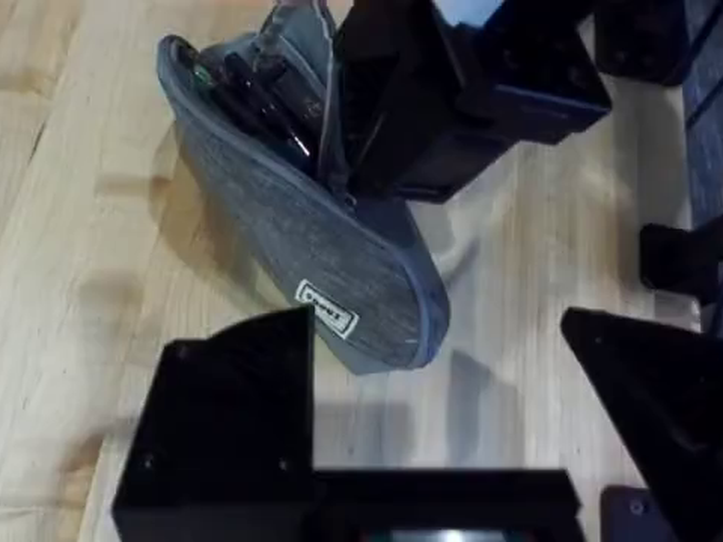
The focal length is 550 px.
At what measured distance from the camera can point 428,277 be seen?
0.898 ft

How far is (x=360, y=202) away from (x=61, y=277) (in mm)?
190

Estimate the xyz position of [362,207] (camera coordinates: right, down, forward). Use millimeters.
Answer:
(0, -32, 274)

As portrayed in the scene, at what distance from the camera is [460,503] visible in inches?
3.78

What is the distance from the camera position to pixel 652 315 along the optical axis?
37.7cm

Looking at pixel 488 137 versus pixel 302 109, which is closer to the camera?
pixel 488 137

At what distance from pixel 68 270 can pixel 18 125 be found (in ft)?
0.357

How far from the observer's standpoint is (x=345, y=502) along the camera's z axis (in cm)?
9.8

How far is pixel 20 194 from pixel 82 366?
119 millimetres

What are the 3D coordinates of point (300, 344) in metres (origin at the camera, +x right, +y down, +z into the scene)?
(-0.016, 0.019, 0.140)

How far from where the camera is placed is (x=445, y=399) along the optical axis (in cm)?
33.4

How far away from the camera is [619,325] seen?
0.155 m

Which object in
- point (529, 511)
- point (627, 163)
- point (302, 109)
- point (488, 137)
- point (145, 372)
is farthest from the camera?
point (627, 163)

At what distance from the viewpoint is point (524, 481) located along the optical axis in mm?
100

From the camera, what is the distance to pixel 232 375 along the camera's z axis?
129 mm

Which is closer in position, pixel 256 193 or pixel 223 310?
pixel 256 193

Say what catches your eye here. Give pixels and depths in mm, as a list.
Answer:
- bag [308, 240]: 283 mm
